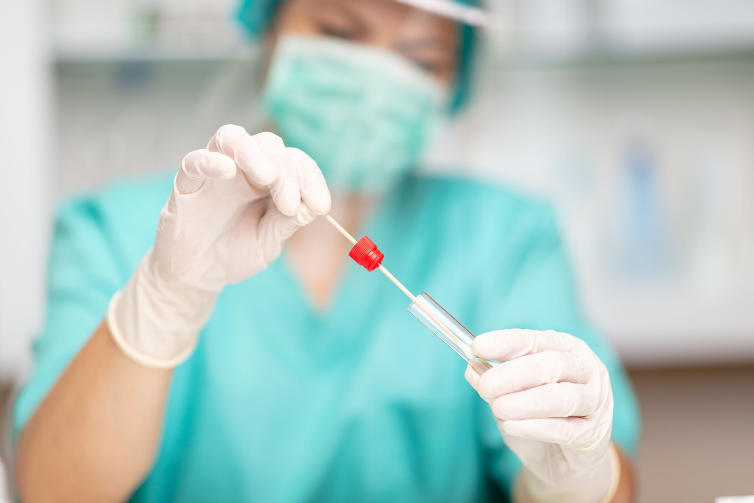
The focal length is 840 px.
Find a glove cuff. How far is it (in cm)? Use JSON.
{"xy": [157, 318], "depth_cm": 57.6}
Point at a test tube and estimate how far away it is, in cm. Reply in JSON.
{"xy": [448, 330], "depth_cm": 54.9}
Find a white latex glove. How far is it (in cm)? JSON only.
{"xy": [213, 238], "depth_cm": 57.4}
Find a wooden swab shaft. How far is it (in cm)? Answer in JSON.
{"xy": [400, 287], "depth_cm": 52.2}
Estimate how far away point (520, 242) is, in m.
0.812
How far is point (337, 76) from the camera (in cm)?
76.2
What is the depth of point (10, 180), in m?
1.018
